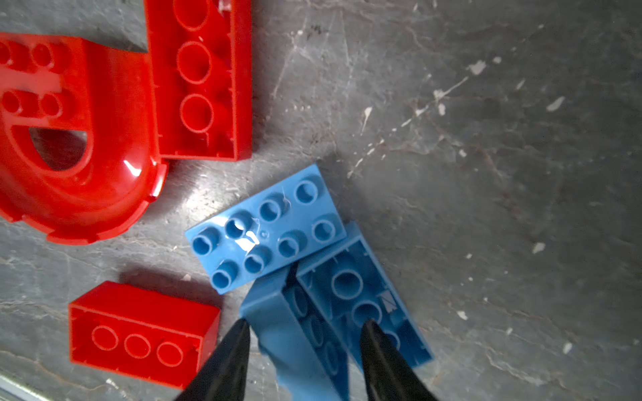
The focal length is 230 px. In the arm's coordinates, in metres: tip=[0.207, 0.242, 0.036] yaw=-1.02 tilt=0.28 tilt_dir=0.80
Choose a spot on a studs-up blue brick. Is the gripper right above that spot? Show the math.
Studs-up blue brick: at (268, 226)
Spot straight below the gripper: (306, 328)
Gap right in the picture ≈ -0.016 m
Gap up in the picture ≈ 0.040 m
Picture right, in the arm's axes = (cos(yaw), sin(yaw)) = (cos(-1.02), sin(-1.02)) = (0.523, -0.852)
Picture up, in the arm's axes = (-sin(yaw), cos(yaw)) = (0.852, 0.523)
Move = gap right × picture right + gap up × picture up = -0.016 × (0.523, -0.852) + 0.040 × (0.852, 0.523) = (0.026, 0.035) m
New position = tip + move = (0.207, 0.242) + (0.026, 0.035) = (0.233, 0.277) m
Distance to move = √(0.026² + 0.035²) = 0.044 m
Lined up (within 0.02 m)? 0.044 ≥ 0.02, so no
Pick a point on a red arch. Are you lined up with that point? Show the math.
Red arch: at (69, 139)
Spot straight below the gripper: (306, 328)
Gap right in the picture ≈ -0.118 m
Gap up in the picture ≈ 0.074 m
Picture right, in the arm's axes = (cos(yaw), sin(yaw)) = (cos(-1.02), sin(-1.02)) = (0.523, -0.852)
Picture up, in the arm's axes = (-sin(yaw), cos(yaw)) = (0.852, 0.523)
Move = gap right × picture right + gap up × picture up = -0.118 × (0.523, -0.852) + 0.074 × (0.852, 0.523) = (0.001, 0.139) m
New position = tip + move = (0.207, 0.242) + (0.001, 0.139) = (0.208, 0.381) m
Distance to move = √(0.001² + 0.139²) = 0.139 m
Lined up (within 0.02 m)? 0.139 ≥ 0.02, so no
